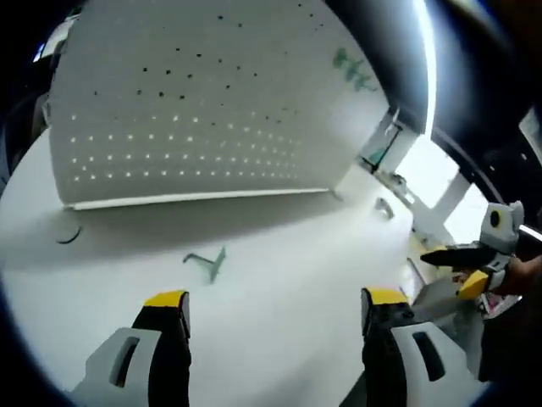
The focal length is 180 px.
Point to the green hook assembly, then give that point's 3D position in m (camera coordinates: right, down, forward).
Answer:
(206,262), at (-0.081, 0.066, 0.199)

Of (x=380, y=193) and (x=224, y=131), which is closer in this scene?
(x=224, y=131)

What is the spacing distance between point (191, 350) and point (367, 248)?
17.20 inches

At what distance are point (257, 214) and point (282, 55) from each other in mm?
260

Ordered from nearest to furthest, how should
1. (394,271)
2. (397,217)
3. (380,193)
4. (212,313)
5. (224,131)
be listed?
1. (212,313)
2. (224,131)
3. (394,271)
4. (397,217)
5. (380,193)

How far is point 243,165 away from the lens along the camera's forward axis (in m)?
0.289

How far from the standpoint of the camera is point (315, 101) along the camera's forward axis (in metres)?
0.270

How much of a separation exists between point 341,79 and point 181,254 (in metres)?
0.385

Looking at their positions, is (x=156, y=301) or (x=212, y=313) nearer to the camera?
(x=156, y=301)

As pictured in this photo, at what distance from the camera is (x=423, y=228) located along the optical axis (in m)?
3.746

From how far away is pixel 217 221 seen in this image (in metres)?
0.259

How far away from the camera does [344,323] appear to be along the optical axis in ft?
0.683

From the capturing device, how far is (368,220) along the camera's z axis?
0.580 metres

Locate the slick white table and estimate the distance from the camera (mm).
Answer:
(279, 297), 207 mm

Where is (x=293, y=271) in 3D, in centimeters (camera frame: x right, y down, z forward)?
(2.9, 9.5, 25.3)

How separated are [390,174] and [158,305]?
439.8 centimetres

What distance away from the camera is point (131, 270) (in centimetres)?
13.9

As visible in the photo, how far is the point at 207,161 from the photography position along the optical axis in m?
0.240

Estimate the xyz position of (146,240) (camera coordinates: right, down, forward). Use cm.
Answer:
(-15.3, 4.0, 17.6)
